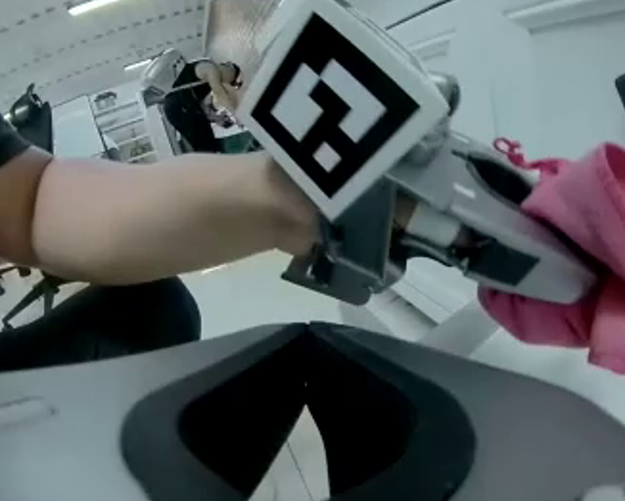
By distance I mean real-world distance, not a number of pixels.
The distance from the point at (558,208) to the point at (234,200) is 15.7 cm.
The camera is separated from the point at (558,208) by 10.6 cm.
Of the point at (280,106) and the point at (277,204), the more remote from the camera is the point at (277,204).
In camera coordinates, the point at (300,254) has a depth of 17.9 cm.
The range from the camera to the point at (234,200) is 14.9 cm.
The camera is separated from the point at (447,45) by 24.4 cm.
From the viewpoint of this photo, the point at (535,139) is 21.4 cm away.
